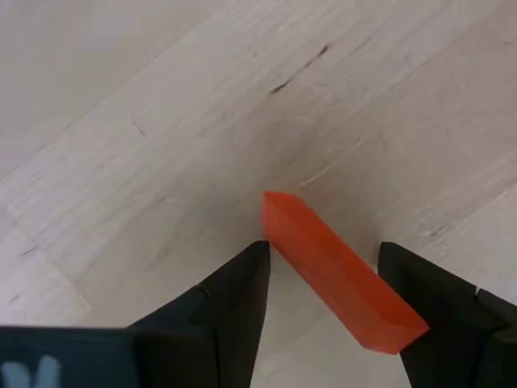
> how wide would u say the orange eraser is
I'd say 0.5 inches.
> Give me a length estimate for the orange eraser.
Around 1.9 inches long.
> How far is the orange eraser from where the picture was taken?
I'd say 2.8 inches.
